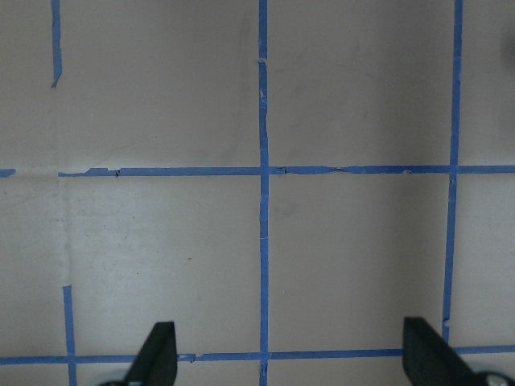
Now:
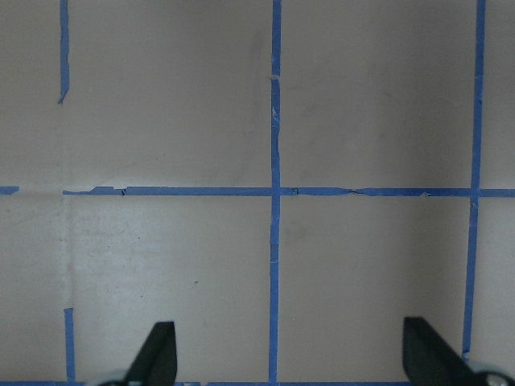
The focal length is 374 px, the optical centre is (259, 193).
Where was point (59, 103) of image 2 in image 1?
[53, 87]
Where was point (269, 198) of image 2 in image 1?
[258, 177]
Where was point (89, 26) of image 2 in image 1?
[80, 12]
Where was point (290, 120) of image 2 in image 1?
[277, 101]
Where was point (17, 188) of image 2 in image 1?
[13, 171]
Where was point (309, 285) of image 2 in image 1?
[297, 259]
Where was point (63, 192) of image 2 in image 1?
[59, 174]
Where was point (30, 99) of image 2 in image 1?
[24, 83]
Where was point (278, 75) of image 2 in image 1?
[264, 58]
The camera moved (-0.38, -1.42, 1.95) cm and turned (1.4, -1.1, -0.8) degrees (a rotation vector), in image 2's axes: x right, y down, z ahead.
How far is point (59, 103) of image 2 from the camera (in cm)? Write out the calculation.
In image 1: (53, 87)
Lens distortion: small
With the camera's turn undone = (53, 87) rotated by (-1.4, 1.1, 0.8) degrees = (65, 95)
Parallax in y = 95 - 103 = -8 px, too small to triangulate
Estimated depth ≈ 43.2 cm
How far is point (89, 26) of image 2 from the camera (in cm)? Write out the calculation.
In image 1: (80, 12)
Lens distortion: small
With the camera's turn undone = (80, 12) rotated by (-1.4, 1.1, 0.8) degrees = (93, 22)
Parallax in x = 93 - 89 = 4 px, too small to triangulate
Estimated depth ≈ 42.7 cm
